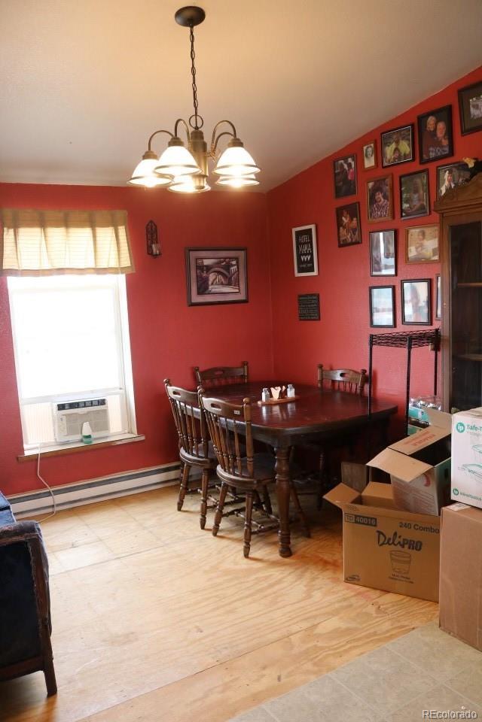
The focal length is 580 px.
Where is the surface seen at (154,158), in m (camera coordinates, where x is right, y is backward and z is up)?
(-0.38, -2.52, 0.89)

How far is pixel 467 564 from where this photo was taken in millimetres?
2291

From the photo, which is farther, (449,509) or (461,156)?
(461,156)

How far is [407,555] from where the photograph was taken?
267 cm

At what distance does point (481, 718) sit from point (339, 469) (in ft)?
7.49

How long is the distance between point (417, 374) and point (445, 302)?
730 millimetres

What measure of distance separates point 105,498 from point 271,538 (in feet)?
4.66

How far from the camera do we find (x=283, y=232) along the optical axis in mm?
4566

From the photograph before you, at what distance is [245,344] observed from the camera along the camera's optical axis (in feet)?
15.5

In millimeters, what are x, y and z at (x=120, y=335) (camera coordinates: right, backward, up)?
(-897, -4309, 194)

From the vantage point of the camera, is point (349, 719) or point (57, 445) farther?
point (57, 445)

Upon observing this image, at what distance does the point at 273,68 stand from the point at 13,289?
2.20 m

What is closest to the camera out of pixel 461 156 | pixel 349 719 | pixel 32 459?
pixel 349 719

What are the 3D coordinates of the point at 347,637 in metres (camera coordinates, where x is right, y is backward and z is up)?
(0.44, -2.39, -1.15)

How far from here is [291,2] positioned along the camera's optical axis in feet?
7.95

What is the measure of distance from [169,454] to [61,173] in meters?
2.17

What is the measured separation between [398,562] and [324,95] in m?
2.52

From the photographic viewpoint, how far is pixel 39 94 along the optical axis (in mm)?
2906

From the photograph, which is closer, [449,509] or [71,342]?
[449,509]

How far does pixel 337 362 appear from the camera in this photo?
4.19m

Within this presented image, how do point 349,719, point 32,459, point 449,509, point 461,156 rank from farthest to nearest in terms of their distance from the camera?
point 32,459 > point 461,156 > point 449,509 > point 349,719

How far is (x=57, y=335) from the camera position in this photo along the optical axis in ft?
13.4

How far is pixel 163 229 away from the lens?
169 inches
